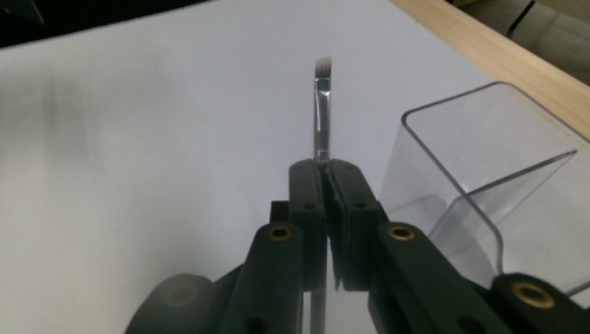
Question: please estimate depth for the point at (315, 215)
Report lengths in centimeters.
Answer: 7.3 centimeters, roughly.

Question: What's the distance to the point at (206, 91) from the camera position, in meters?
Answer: Somewhere near 0.309 meters.

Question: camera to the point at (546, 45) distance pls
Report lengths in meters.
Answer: Looks like 1.392 meters.

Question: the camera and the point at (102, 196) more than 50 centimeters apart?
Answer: no

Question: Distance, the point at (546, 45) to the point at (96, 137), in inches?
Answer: Straight line: 72.0 inches.

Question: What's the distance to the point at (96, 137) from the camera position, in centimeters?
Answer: It's 27.9 centimeters away.

